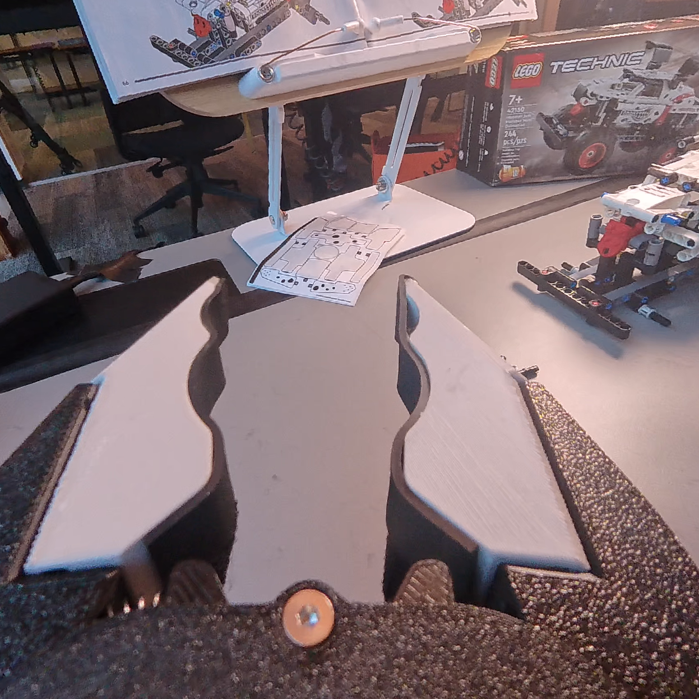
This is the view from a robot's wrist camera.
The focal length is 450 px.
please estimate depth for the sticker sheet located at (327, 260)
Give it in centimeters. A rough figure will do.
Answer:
40 centimeters
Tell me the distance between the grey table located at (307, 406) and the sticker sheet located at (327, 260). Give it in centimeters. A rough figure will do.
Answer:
17 centimeters
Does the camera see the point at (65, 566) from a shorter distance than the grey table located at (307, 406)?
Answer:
Yes
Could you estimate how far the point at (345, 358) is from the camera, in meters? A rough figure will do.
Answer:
0.32 meters
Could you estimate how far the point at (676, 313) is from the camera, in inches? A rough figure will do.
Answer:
13 inches
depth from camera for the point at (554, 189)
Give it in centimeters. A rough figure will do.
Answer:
52 centimeters
